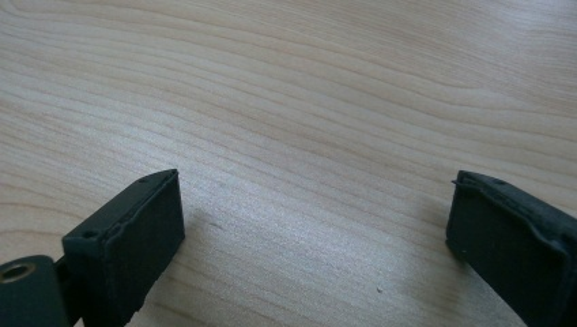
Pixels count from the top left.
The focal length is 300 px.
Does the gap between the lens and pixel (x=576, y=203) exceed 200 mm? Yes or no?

No.

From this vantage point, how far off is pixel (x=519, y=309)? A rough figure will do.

65 mm.

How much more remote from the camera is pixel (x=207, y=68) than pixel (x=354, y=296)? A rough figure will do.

41 mm.

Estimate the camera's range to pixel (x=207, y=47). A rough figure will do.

141 mm.

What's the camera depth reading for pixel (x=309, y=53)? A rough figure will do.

139 mm.

